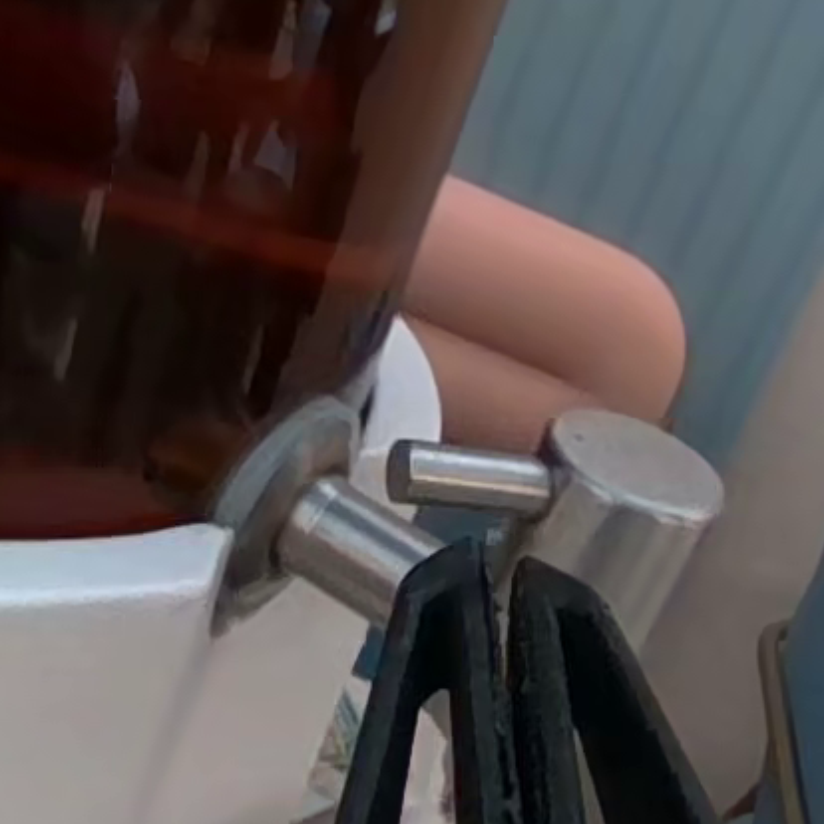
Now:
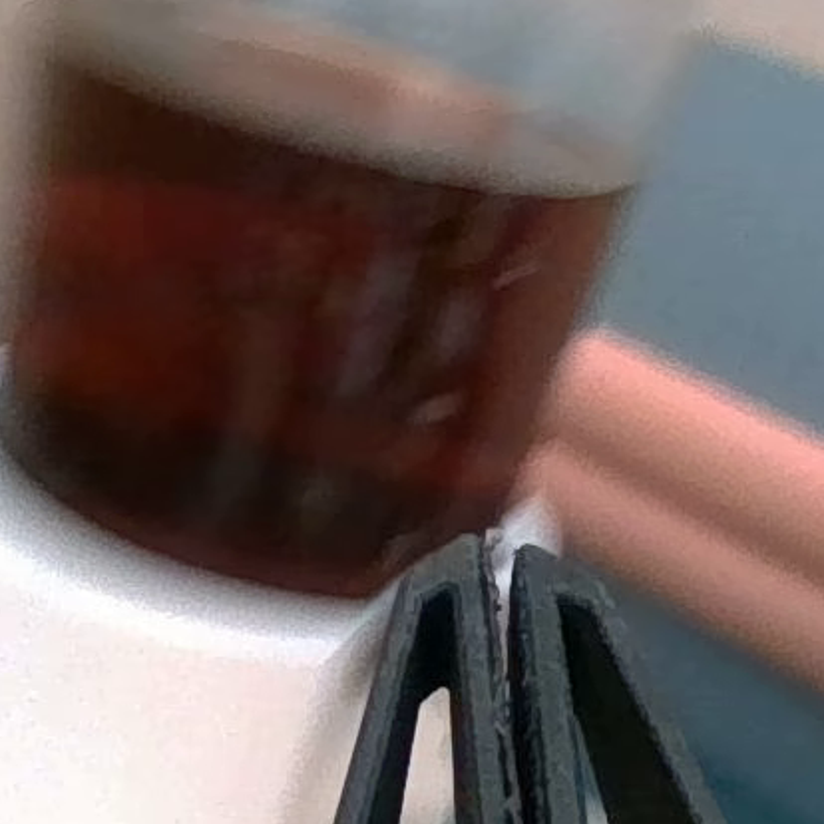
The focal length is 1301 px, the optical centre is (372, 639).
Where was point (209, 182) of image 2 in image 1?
out of view
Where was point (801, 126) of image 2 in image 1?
out of view
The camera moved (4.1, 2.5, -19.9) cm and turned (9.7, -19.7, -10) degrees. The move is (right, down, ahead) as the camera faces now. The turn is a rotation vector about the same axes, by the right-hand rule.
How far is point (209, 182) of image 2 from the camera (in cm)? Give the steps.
Same point in image 1: out of view, so can't triangulate
Depth by eye ~ 35.3 cm
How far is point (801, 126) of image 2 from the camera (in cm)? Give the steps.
Same point in image 1: out of view, so can't triangulate
Depth by eye ~ 109.3 cm
